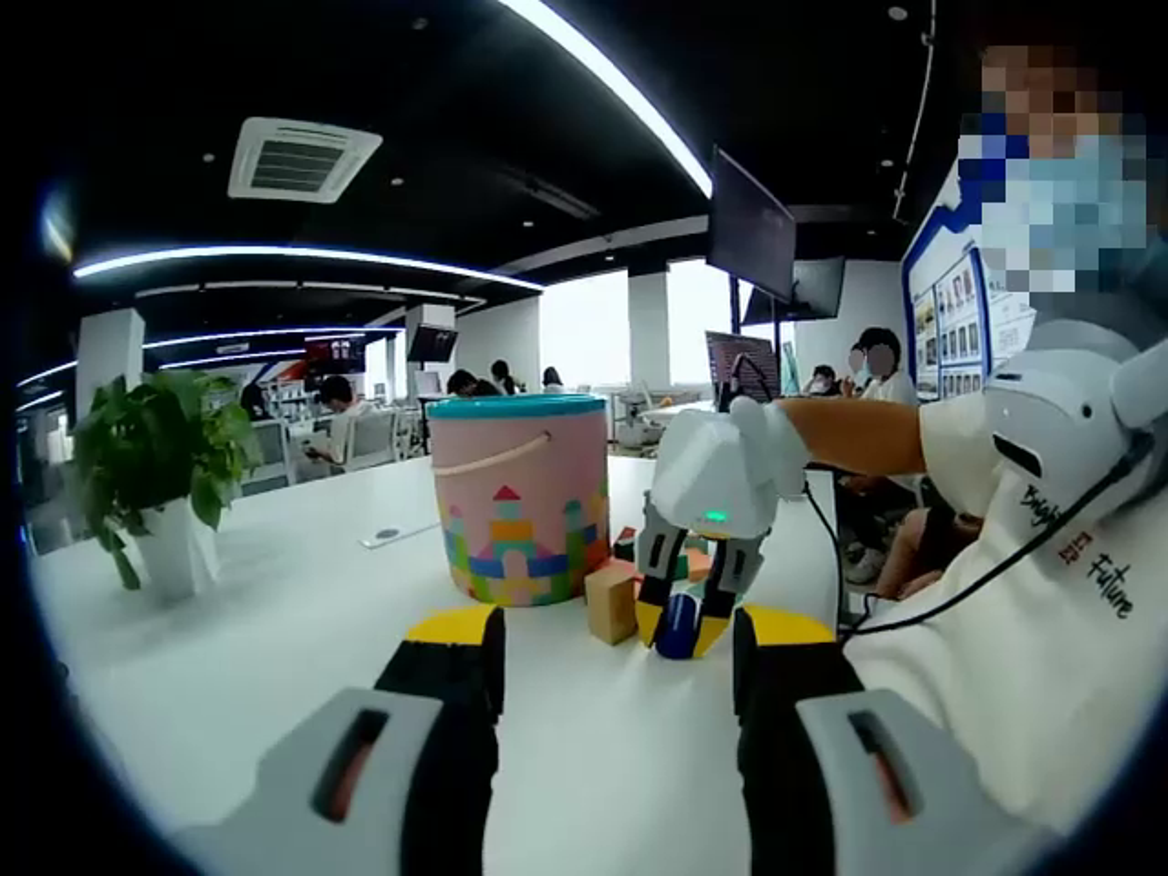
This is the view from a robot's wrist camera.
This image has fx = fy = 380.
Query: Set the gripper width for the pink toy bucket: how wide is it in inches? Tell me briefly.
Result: Approximately 6.7 inches.
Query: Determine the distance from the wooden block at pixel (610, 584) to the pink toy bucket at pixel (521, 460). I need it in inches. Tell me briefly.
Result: It comes to 5.2 inches.
